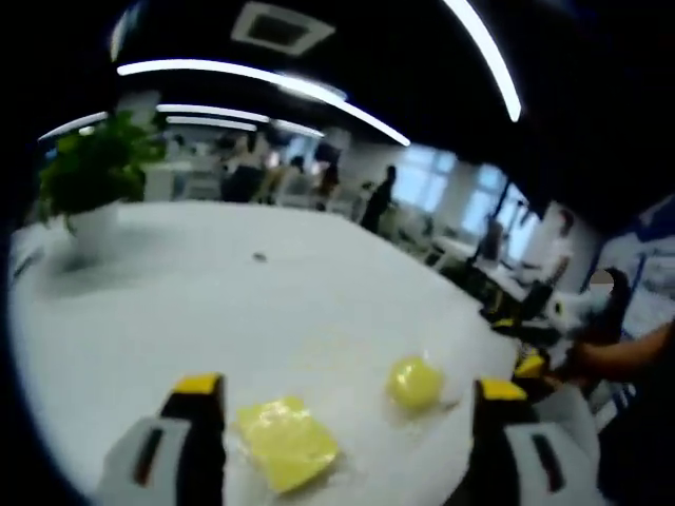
Which is the closer of the two, pixel (312,105) or pixel (463,350)? pixel (463,350)
Looking at this photo, is pixel (449,221) or pixel (274,130) farther from where the picture was taken? pixel (449,221)
What's nearer the camera in this picture, pixel (336,91) or pixel (389,302)? pixel (389,302)
What's the camera depth reading for pixel (311,191)? Report lengths in metres. 2.70
Work out how far pixel (311,191) is from pixel (312,105). Report lengths in metres. 3.19
